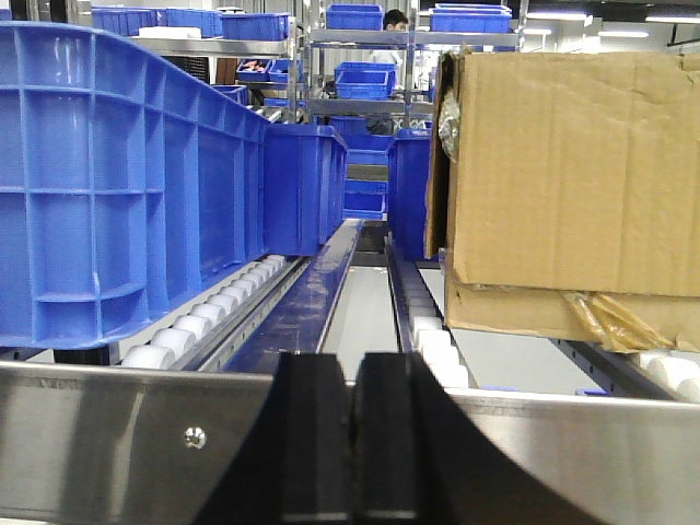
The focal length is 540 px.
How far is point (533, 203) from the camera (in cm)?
36.4
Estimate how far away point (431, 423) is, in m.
0.086
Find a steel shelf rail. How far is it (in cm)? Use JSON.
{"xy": [131, 438], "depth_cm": 23.6}
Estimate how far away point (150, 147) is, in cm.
32.5
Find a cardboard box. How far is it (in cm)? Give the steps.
Position in the image: (568, 185)
Edges: (562, 54), (562, 338)
Size in the image = 338 - 54 = 284 px
Physical size: about 19.2 cm
Distance = focal length * physical size / size in the image = 540 * 19.2 / 284 = 36.5 cm
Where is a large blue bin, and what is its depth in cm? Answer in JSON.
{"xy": [120, 185], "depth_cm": 29.8}
